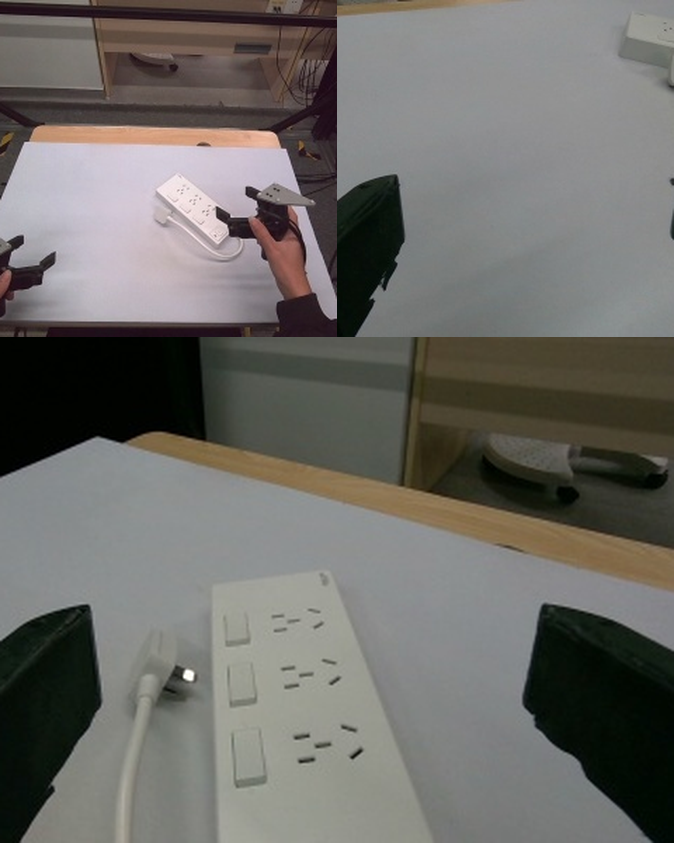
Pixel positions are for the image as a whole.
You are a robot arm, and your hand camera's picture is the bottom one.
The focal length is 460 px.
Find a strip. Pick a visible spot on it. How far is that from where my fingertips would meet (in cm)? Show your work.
Where the fingertips would meet: pixel (306, 616), depth ≈ 11.2 cm
Strip: pixel (289, 654), depth ≈ 25.9 cm
Ahead = object depth − fingertip depth = 25.9 − 11.2 = 14.7 cm
Right of the fingertips ≈ 0.2 cm
Down from the fingertips ≈ 3.0 cm
Distance = √(ahead² + right² + down²) = √(14.7² + 0.2² + 3.0²) = 15.0 cm
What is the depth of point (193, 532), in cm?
42.5
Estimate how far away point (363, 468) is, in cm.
158.0
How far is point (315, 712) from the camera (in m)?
0.226
